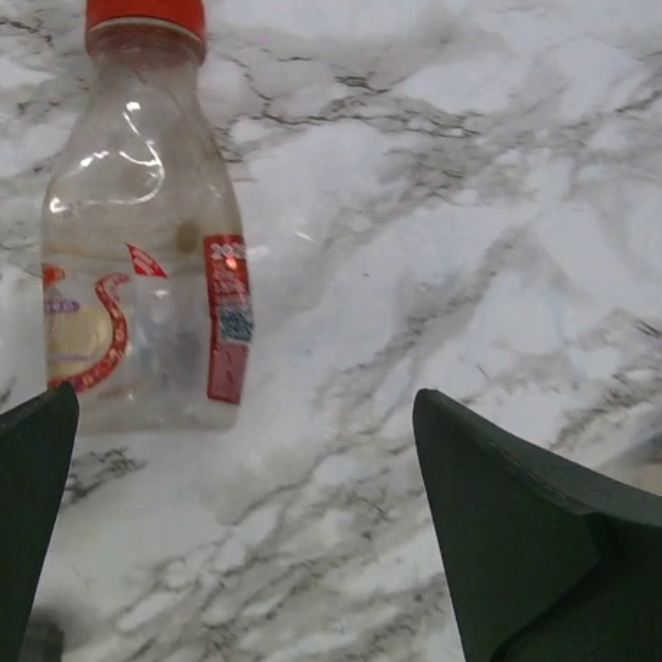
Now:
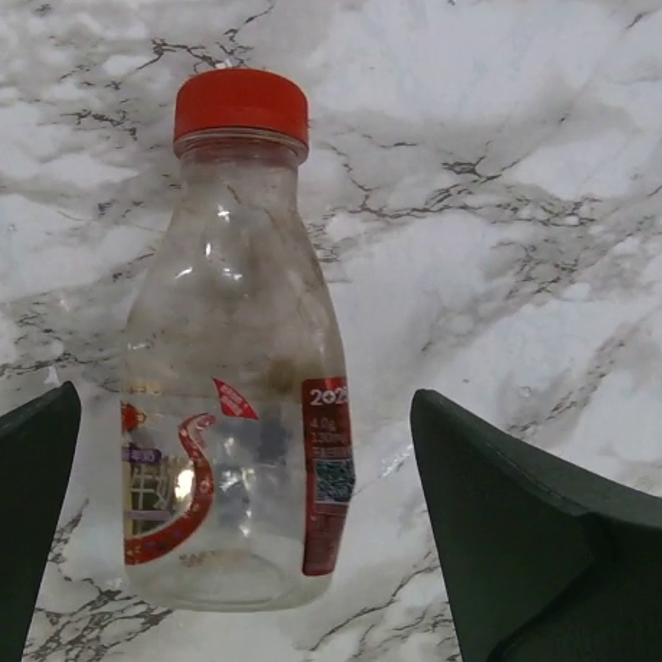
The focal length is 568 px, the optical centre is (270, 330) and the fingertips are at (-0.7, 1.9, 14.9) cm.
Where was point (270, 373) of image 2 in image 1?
[176, 237]
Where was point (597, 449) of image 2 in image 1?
[491, 342]
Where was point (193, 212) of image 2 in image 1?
[104, 94]
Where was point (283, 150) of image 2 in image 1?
[183, 42]
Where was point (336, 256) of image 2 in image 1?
[241, 157]
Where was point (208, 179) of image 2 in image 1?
[116, 64]
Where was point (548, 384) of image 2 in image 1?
[443, 280]
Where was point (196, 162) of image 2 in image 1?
[105, 50]
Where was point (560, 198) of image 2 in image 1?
[445, 112]
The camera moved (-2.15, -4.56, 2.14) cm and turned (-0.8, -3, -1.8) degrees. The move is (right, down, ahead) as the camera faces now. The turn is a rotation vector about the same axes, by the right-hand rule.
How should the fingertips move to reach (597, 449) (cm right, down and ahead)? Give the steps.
Match in image 1: (491, 342)
Lens distortion: small
With the camera's turn undone = (491, 342) rotated by (0.8, 3, 1.8) degrees = (526, 342)
Shift in y = 342 - 449 = -107 px
Pixels from centre = 342 - 330 = 12 px
Depth = (focal length * move down - pixels from centre * move ahead) / shift = (568 * (-4.56) - 12 * 2.14) / (-107) = (-2590.08 - 25.68) / (-107) = -2615.76 / (-107) = 24.4 cm
Right of the camera: about 14.2 cm
Down from the camera: about 5.2 cm
Offset = (right, down, depth) - fingertips = (14.2, 5.2, 24.4) - (-0.7, 1.9, 14.9) = (14.9, 3.3, 9.5) cm
Is that point where the fingertips would close? no
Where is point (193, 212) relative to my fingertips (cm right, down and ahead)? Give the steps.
Match in image 1: (104, 94)
Lens distortion: small
With the camera's turn undone = (104, 94) rotated by (0.8, 3, 1.8) degrees = (142, 83)
Shift in y = 83 - 212 = -129 px
Pixels from centre = 83 - 330 = -247 px
Depth = (focal length * move down - pixels from centre * move ahead) / shift = (568 * (-4.56) - (-247) * 2.14) / (-129) = (-2590.08 - (-528.58)) / (-129) = -2061.5 / (-129) = 16.0 cm
Right of the camera = (x - centre x) * depth / focal length = (193 - 270) * 16.0 / 568 = -2.2 cm
Down from the camera = (y - centre y) * depth / focal length = (212 - 330) * 16.0 / 568 = -3.3 cm
Offset = (right, down, depth) - fingertips = (-2.2, -3.3, 16.0) - (-0.7, 1.9, 14.9) = (-1.5, -5.2, 1.1) cm
Is that point where the fingertips would close? no
